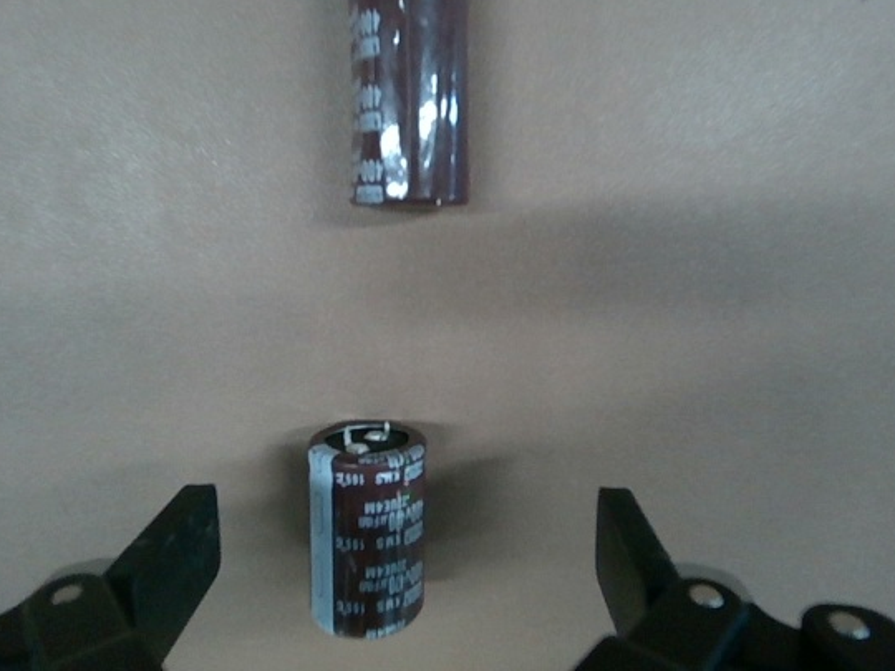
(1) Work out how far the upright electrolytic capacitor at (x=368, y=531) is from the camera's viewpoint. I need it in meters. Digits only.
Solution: 0.154
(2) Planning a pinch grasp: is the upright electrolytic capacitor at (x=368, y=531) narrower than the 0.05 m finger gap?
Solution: yes
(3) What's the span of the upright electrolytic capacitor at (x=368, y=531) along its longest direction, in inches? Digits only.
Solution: 2.1
